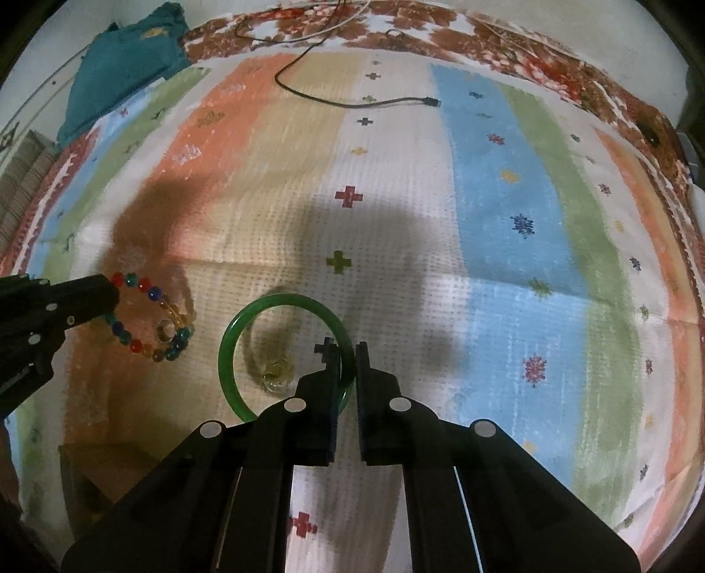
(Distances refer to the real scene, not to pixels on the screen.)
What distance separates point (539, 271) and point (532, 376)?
0.257ft

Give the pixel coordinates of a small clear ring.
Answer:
[166,331]

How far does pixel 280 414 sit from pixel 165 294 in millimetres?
160

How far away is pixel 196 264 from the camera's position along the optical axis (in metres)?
0.18

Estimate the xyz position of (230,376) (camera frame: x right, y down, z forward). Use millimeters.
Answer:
(-62, 45, 124)

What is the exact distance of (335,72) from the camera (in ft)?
0.94

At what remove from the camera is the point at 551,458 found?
122mm

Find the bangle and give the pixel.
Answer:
(238, 340)

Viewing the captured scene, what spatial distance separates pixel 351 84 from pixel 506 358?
339 mm

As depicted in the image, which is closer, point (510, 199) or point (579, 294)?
point (579, 294)

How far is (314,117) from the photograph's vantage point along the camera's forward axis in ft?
0.80

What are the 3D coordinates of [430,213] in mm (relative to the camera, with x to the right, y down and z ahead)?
(59, -55, 190)

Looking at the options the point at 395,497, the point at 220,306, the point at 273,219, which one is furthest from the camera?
the point at 273,219

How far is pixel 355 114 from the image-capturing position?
0.796 ft

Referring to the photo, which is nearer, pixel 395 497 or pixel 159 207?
pixel 395 497

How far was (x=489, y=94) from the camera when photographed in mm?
281

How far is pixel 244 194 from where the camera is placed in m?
0.20

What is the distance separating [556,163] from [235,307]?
0.36 meters

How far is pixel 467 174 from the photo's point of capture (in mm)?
208
